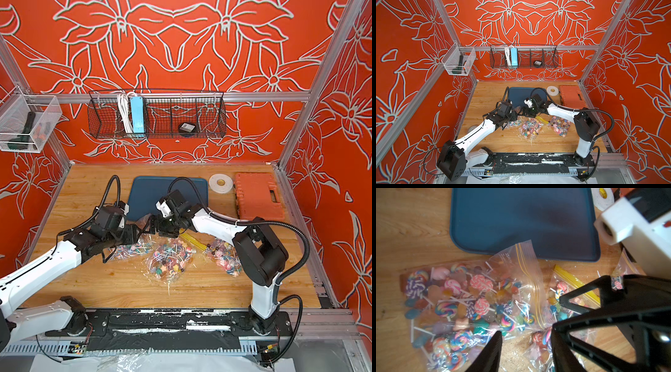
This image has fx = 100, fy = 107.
1. whats the distance gripper tips -> the tray at (519, 220)
Answer in m.
0.228 m
